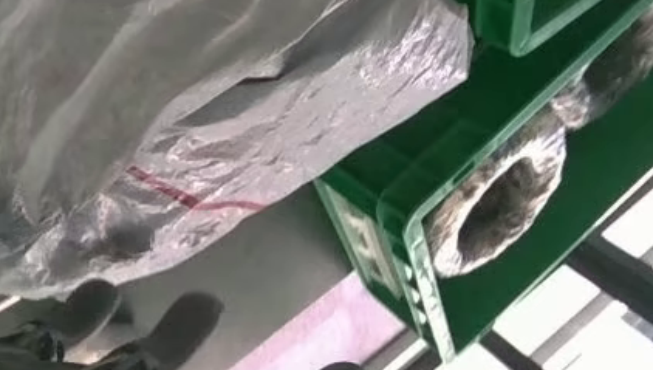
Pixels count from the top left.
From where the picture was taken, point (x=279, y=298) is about 647 mm away.
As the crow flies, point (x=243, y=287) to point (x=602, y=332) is 2484 mm.
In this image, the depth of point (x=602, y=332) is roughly 2759 mm.
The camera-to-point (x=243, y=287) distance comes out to 587 mm.
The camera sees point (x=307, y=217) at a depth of 604 mm.
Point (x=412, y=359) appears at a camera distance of 2713 mm.
